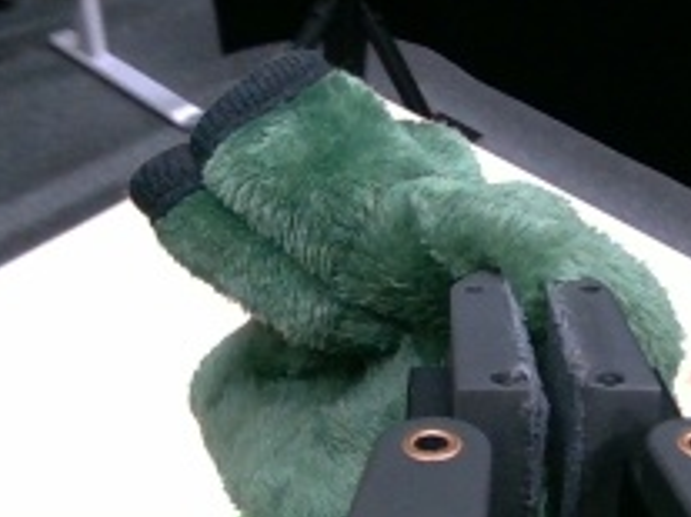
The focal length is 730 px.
Q1. Which is at a greater distance from the camera, the spot at pixel 168,495 or the spot at pixel 21,75? Use a full sentence.
A1. In terms of distance to the camera, between the spot at pixel 168,495 and the spot at pixel 21,75 the larger belongs to the spot at pixel 21,75.

Q2. In the actual world, the spot at pixel 168,495 is how far from the spot at pixel 609,461? Use a full sentence.
A2. The direct distance between the spot at pixel 168,495 and the spot at pixel 609,461 works out to 0.37 m.

Q3. distance camera the spot at pixel 368,28
Use a full sentence.
A3. The spot at pixel 368,28 has a depth from the camera of 1.67 m.

Q4. What's the depth of the spot at pixel 48,505 in this frame? Use a full sentence.
A4. The z-distance from the camera to the spot at pixel 48,505 is 0.41 m.

Q5. Which one is farther, camera-wise: the spot at pixel 198,461 or the spot at pixel 609,461? Use a full sentence.
A5. Of the spot at pixel 198,461 and the spot at pixel 609,461, the one sitting further away is the spot at pixel 198,461.

